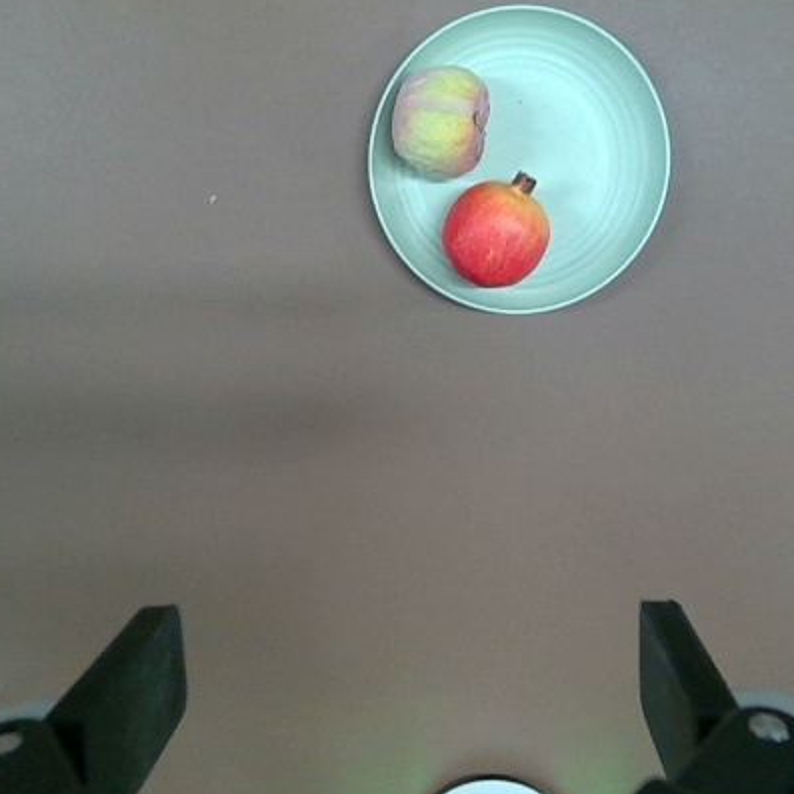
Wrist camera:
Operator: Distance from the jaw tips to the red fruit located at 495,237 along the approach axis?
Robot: Still 38.6cm.
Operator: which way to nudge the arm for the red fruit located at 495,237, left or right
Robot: right
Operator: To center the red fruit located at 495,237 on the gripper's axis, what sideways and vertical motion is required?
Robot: You'd move 3.7cm to the right and 8.4cm up.
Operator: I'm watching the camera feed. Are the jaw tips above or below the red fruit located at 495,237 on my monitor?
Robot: The jaw tips appear below the red fruit located at 495,237 in the picture.
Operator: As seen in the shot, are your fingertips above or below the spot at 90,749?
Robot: In the shot, the fingertips are above the spot at 90,749.
